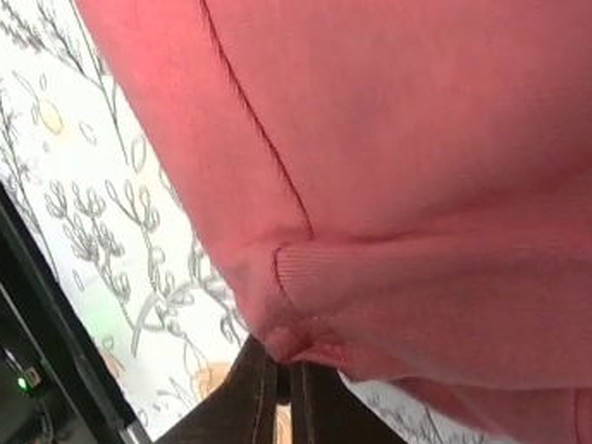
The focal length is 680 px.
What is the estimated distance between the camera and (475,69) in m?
0.096

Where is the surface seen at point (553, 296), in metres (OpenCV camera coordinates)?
(0.040, 0.012, 0.105)

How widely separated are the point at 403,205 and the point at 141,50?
0.060m

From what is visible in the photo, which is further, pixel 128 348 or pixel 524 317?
pixel 128 348

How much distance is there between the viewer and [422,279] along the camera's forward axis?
11.6 cm

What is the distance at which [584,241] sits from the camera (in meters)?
0.099

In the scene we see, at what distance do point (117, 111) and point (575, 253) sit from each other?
0.101 metres

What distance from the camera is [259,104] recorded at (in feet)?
0.409

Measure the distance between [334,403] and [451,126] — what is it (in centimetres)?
4.5

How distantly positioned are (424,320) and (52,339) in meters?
0.171

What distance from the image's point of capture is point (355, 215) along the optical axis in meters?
0.123

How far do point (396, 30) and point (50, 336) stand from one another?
0.626 ft

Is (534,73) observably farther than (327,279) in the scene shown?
No

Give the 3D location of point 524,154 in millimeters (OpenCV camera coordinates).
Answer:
(33, -10, 97)

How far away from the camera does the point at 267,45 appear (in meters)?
0.117

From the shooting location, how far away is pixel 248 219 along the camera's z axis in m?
0.138

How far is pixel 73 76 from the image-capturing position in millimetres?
155

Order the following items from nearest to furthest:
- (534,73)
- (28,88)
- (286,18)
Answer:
(534,73) < (286,18) < (28,88)

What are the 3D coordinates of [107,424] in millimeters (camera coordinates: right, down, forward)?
(-74, 79, 261)

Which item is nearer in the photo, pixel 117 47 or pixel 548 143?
pixel 548 143

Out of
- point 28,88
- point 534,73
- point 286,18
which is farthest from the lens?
point 28,88

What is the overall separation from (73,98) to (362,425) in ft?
0.359

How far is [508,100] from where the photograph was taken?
0.311 ft
